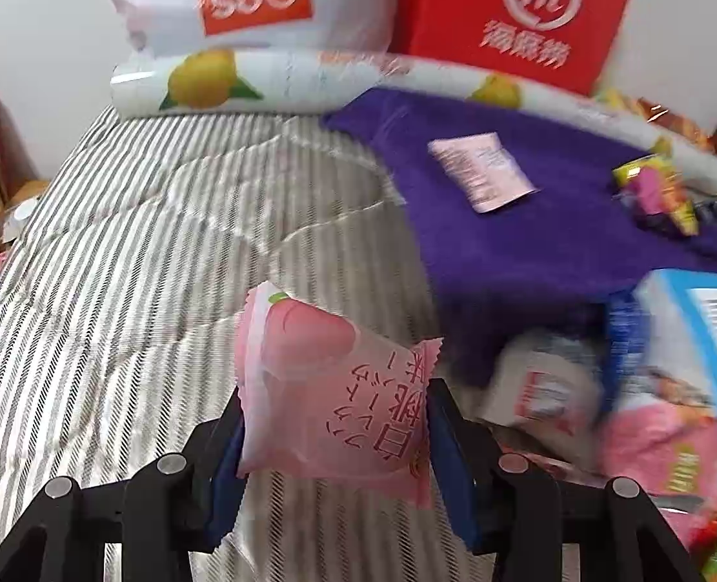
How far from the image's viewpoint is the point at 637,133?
0.338 m

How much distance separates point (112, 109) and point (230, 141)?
144 mm

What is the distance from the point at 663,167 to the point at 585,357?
9.73 inches

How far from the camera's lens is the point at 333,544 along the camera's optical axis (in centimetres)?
12.4

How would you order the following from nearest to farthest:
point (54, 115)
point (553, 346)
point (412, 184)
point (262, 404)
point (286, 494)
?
point (262, 404) → point (286, 494) → point (553, 346) → point (412, 184) → point (54, 115)

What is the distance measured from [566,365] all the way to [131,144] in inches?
12.65

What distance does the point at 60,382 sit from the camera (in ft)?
0.460

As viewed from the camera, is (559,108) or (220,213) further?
(559,108)

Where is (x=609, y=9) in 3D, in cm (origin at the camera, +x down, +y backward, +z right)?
(-28.9, -26.9, 26.5)

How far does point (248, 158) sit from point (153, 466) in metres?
0.237

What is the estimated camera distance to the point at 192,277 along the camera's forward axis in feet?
0.628

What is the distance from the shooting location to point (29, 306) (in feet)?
0.527

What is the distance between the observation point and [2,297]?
0.524 ft

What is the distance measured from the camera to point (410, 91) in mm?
288

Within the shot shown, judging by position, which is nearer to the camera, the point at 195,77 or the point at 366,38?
the point at 195,77

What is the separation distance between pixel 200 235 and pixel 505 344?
17.2 cm

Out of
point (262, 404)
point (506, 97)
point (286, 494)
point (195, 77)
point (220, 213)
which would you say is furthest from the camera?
point (506, 97)

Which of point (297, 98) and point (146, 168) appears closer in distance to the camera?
point (146, 168)

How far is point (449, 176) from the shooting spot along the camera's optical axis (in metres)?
0.269

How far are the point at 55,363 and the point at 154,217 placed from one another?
10.7cm

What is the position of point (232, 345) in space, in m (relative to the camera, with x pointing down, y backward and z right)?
(0.025, -0.171, -0.056)

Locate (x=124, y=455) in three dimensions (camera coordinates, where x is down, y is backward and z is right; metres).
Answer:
(0.067, -0.129, -0.093)

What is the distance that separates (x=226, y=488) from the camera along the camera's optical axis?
0.229 feet
